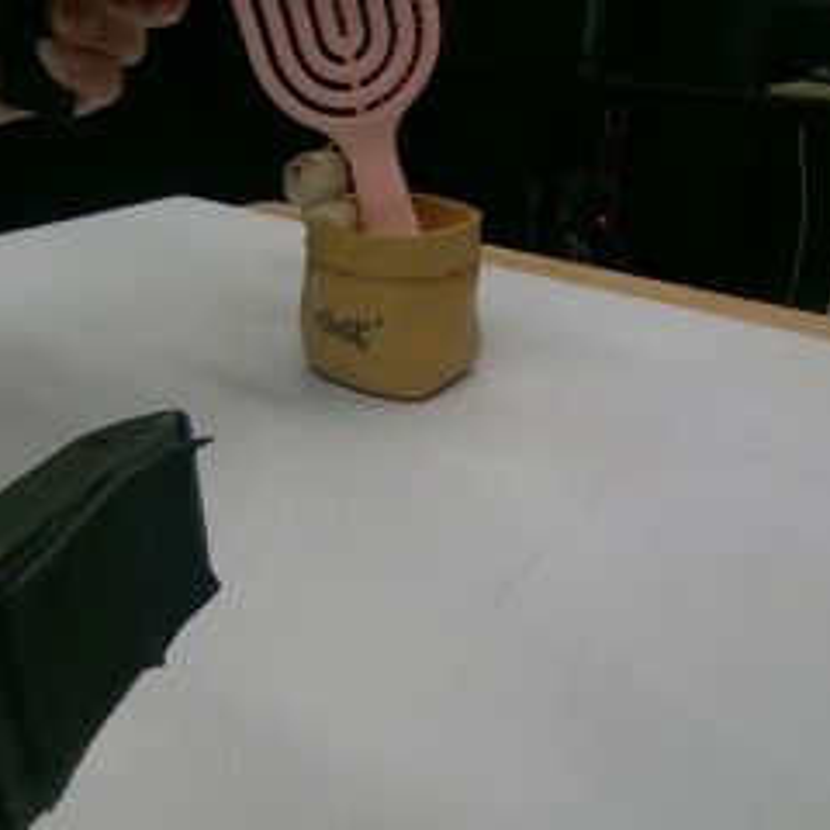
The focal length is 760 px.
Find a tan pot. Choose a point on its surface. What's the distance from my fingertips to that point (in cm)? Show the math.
Where the fingertips would meet: at (566, 458), depth ≈ 11.2 cm
Tan pot: at (389, 299), depth ≈ 31.4 cm
Ahead = object depth - fingertip depth = 31.4 - 11.2 = 20.2 cm
Right of the fingertips ≈ -5.8 cm
Down from the fingertips ≈ -5.5 cm
Total distance = √(ahead² + right² + down²) = √(20.2² + (-5.8)² + (-5.5)²) = 21.7 cm
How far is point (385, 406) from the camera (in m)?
0.335
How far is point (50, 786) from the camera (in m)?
0.062
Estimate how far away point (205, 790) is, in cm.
17.0
